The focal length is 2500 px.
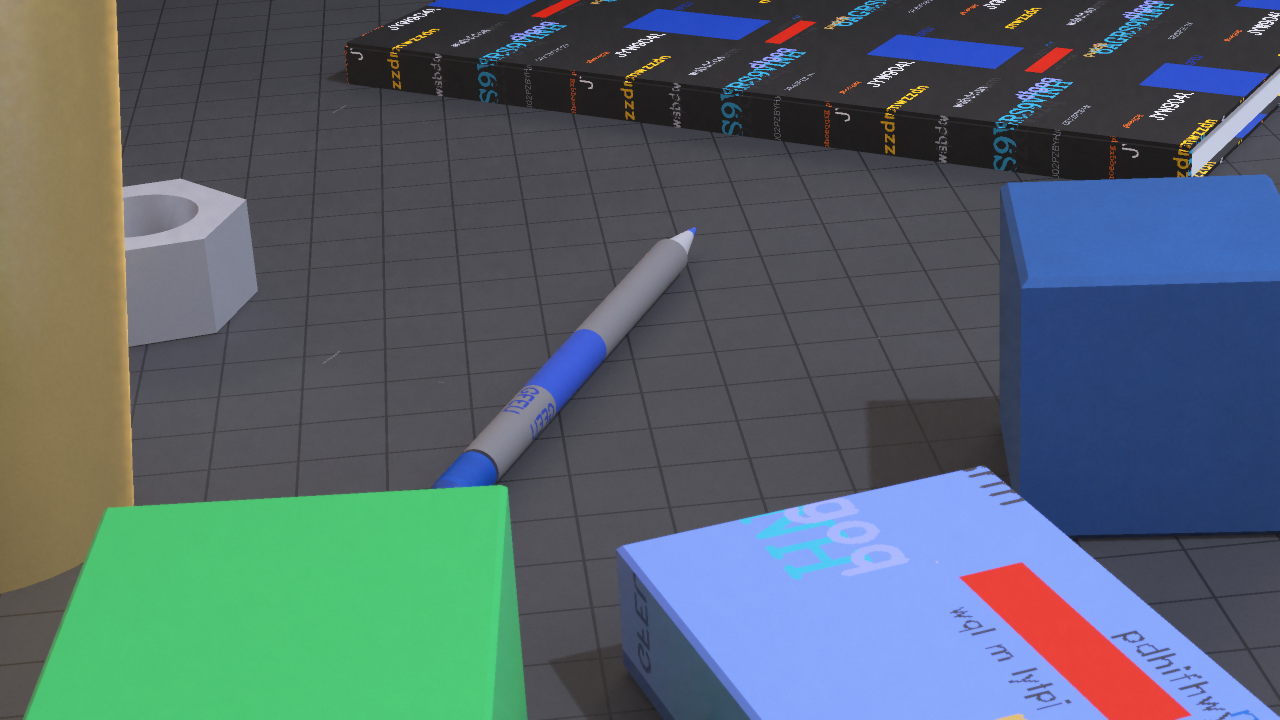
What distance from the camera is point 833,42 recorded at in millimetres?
623

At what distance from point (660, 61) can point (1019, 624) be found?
11.96 inches

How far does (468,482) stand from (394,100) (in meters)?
0.24

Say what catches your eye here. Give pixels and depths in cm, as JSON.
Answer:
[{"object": "pen", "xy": [568, 368], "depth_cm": 45.8}]

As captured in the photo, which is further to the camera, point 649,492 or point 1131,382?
point 649,492

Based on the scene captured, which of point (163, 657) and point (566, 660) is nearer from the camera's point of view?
point (163, 657)

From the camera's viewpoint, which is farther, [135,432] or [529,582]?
[135,432]

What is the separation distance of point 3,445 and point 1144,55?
1.029 feet

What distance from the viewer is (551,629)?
385mm

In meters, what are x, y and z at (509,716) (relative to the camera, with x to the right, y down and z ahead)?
(-0.016, 0.044, 0.311)

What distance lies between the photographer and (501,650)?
0.996 feet

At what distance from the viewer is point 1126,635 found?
13.09 inches

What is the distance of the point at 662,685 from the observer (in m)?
0.35

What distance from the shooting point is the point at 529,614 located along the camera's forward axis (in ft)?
1.28

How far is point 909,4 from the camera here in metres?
0.65

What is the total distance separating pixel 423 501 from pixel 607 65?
301 millimetres

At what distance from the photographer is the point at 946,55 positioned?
0.61 m

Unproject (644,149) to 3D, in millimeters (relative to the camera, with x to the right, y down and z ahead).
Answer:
(1, -50, 590)
